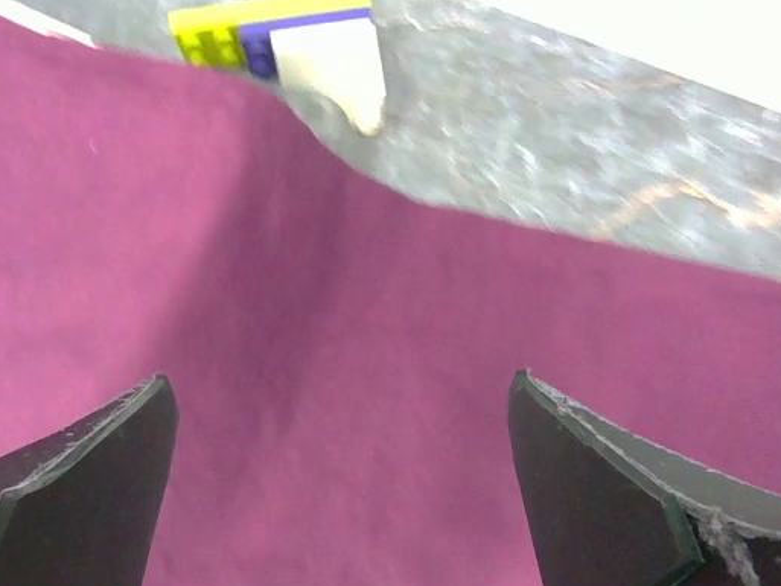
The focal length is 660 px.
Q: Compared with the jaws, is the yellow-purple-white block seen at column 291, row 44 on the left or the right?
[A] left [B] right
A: A
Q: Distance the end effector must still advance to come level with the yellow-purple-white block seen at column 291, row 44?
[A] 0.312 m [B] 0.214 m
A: B
